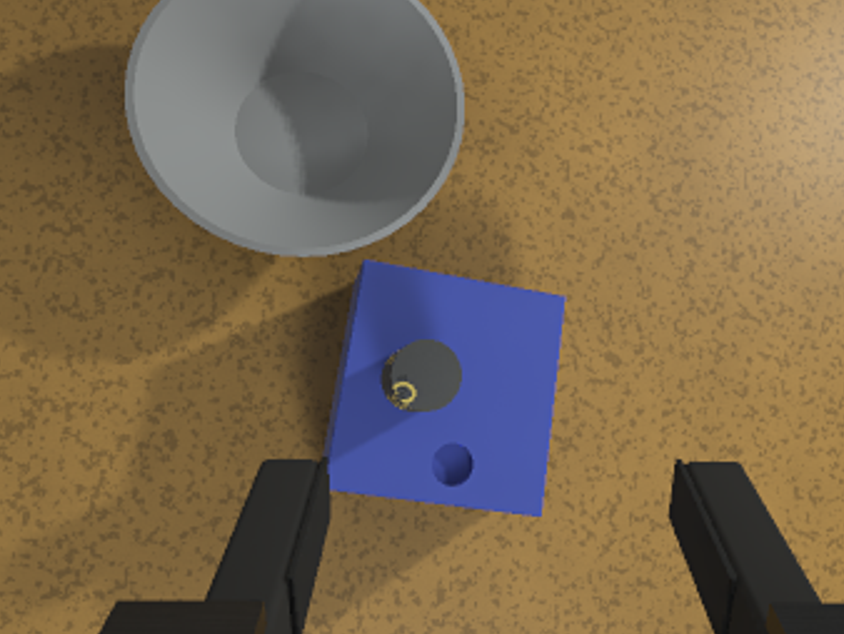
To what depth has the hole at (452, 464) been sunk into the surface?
~5 mm
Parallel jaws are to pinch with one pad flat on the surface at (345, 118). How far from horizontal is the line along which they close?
~90°
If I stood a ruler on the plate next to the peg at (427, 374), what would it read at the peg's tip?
~26 mm
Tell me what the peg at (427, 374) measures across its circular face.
~20 mm
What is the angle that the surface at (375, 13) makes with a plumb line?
~39°
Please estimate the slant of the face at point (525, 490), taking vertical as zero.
~90°
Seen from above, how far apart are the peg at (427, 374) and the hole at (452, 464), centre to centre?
~29 mm
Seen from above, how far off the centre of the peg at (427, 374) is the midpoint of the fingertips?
~28 mm
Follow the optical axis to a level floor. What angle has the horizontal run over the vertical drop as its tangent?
~12°
